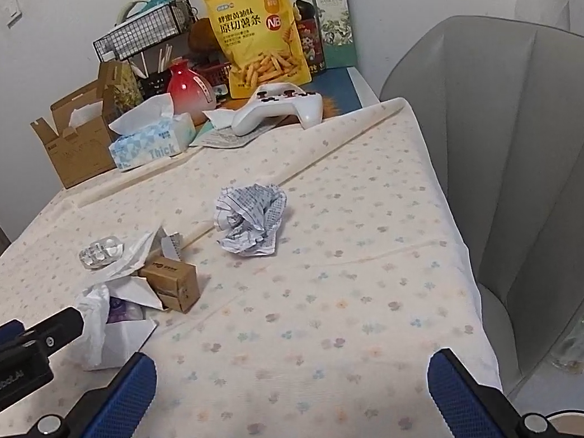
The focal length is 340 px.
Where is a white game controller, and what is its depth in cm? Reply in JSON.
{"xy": [273, 99], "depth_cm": 52.5}
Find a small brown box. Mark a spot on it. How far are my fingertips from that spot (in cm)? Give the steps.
Where the fingertips would meet: at (293, 349), depth ~ 12.9 cm
Small brown box: at (173, 281), depth ~ 25.5 cm
Forward = object depth - fingertip depth = 25.5 - 12.9 = 12.6 cm
Right of the fingertips ~ -9.1 cm
Down from the fingertips ~ -1.6 cm
Total distance = sqrt(forward**2 + right**2 + down**2) = sqrt(12.6**2 + (-9.1)**2 + (-1.6)**2) = 15.6 cm
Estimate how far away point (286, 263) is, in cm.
29.3
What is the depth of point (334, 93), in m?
0.636
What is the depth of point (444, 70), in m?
0.487
